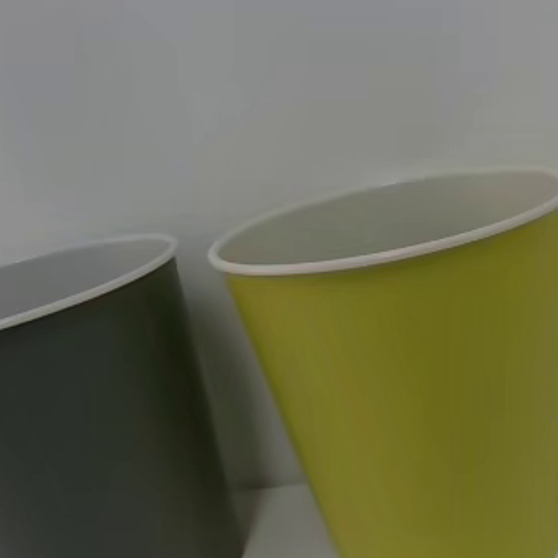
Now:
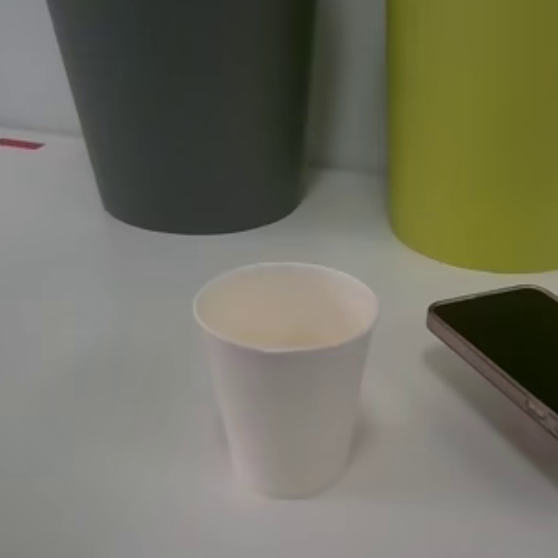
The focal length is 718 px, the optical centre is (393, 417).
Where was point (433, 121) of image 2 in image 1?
[345, 480]
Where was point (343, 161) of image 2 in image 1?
[283, 475]
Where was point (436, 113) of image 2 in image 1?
[346, 474]
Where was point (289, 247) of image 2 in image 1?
out of view
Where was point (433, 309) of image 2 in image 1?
out of view
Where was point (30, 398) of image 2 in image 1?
out of view
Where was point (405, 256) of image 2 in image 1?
out of view
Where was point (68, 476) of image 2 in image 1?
out of view
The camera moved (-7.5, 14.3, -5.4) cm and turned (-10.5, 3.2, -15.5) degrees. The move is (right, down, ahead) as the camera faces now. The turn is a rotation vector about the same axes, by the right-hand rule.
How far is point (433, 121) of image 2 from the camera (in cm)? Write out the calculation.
Same point in image 1: (345, 480)
Lens distortion: small
Without the rotation = (345, 480) rotated by (10.5, -3.2, 15.5) degrees = (307, 329)
Parallax in y = 329 - 121 = 208 px
Pixels from centre = 329 - 417 = -88 px
Depth = (focal length · move down - pixels from centre · move ahead) / parallax = (718 · 14.3 - (-88) · (-5.4)) / 208 = (10267.4 - 475.2) / 208 = 9792.2 / 208 = 47.1 cm
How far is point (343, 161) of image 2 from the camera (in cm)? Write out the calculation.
Same point in image 1: (283, 475)
Lens distortion: small
Without the rotation = (283, 475) rotated by (10.5, -3.2, 15.5) degrees = (247, 307)
Parallax in y = 307 - 161 = 146 px
Pixels from centre = 307 - 417 = -110 px
Depth = (focal length · move down - pixels from centre · move ahead) / parallax = (718 · 14.3 - (-110) · (-5.4)) / 146 = (10267.4 - 594) / 146 = 9673.4 / 146 = 66.3 cm
